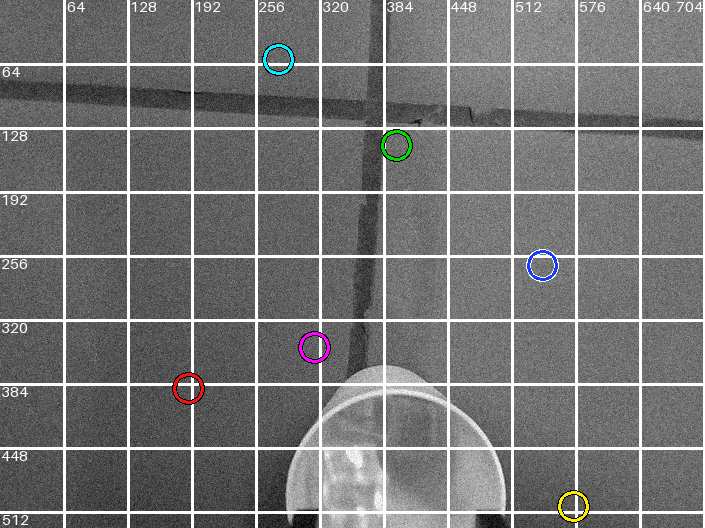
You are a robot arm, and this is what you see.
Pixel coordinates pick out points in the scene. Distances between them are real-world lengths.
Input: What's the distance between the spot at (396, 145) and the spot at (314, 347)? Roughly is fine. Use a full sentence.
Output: From the spot at (396, 145) to the spot at (314, 347) it is 4 inches.
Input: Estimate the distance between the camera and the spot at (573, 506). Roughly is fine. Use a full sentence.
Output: The spot at (573, 506) has a depth from the camera of 10 inches.
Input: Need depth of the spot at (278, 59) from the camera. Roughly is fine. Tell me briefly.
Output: The depth of the spot at (278, 59) is 10 inches.
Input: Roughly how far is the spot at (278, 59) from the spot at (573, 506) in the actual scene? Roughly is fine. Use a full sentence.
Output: The segment joining the spot at (278, 59) and the spot at (573, 506) has a length of 11 inches.
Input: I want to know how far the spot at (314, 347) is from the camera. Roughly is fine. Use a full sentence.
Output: The photo places the spot at (314, 347) at a depth of 10 inches.
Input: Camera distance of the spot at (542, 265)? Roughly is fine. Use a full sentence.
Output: The spot at (542, 265) appears at a camera distance of 10 inches.
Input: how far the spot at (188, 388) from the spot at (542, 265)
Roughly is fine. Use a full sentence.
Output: As the crow flies, the spot at (188, 388) to the spot at (542, 265) is 7 inches.
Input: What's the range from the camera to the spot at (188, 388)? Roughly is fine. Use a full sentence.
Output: Measured from the camera, the spot at (188, 388) is 10 inches away.
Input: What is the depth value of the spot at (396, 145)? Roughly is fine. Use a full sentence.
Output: The range from the camera to the spot at (396, 145) is 10 inches.
